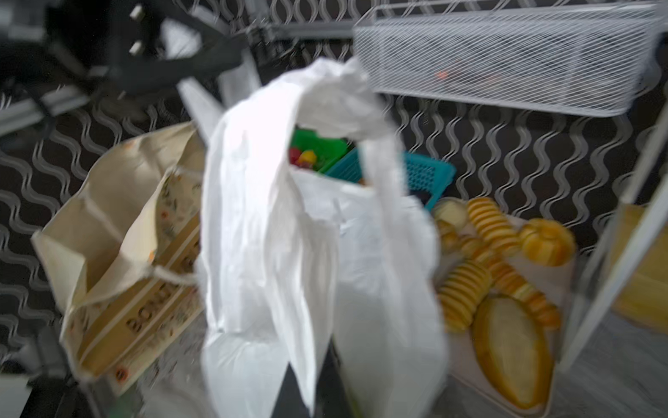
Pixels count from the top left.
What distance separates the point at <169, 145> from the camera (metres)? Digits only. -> 0.508
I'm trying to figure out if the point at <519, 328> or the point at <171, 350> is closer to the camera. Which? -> point at <519, 328>
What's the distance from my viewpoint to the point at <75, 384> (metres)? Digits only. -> 0.391
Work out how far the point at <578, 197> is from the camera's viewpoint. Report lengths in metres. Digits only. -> 0.578
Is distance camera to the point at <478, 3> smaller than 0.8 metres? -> yes
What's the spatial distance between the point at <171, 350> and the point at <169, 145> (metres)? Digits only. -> 0.360
